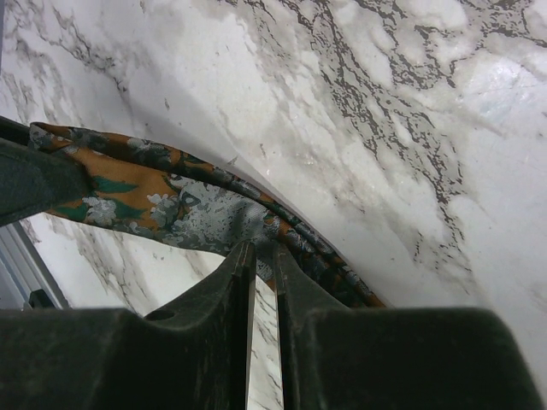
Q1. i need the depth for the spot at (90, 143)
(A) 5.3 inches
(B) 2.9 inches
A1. (A) 5.3 inches

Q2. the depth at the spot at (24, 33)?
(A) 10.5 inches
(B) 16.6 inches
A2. (A) 10.5 inches

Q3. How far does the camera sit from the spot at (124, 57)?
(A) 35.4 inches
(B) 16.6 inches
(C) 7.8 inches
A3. (C) 7.8 inches

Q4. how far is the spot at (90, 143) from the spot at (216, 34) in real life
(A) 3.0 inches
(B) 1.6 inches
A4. (A) 3.0 inches

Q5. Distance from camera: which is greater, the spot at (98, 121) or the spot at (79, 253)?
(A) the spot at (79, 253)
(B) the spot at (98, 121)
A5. (A) the spot at (79, 253)

